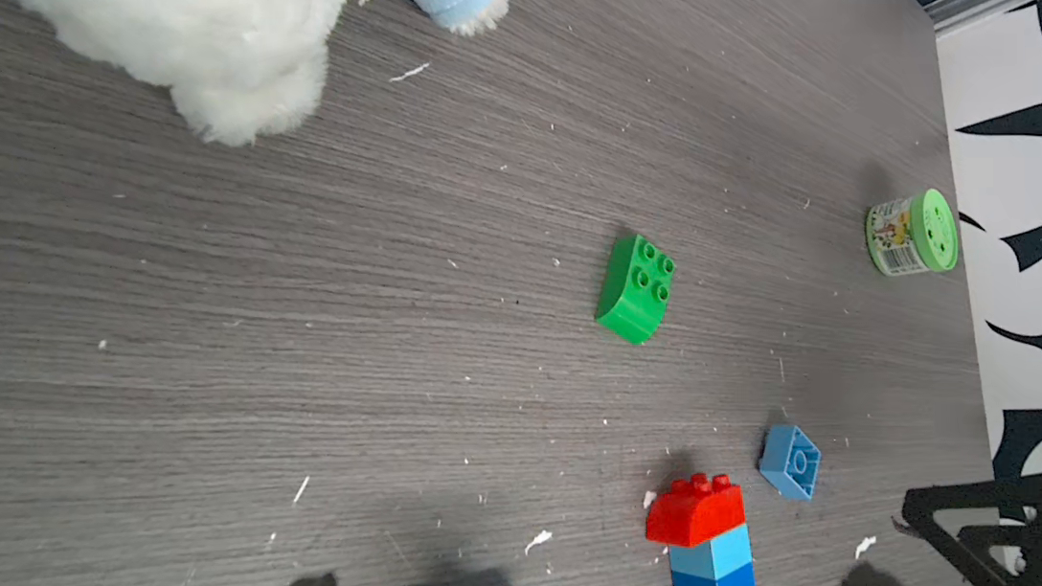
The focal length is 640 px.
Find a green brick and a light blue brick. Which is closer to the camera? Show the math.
Green brick: pixel (638, 281), depth ≈ 34.7 cm
Light blue brick: pixel (791, 457), depth ≈ 40.8 cm
Compare the depths: 34.7 < 40.8
Closer to the camera: green brick
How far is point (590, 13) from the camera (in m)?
0.39
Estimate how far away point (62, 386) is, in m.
0.20
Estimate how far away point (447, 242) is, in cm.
29.7
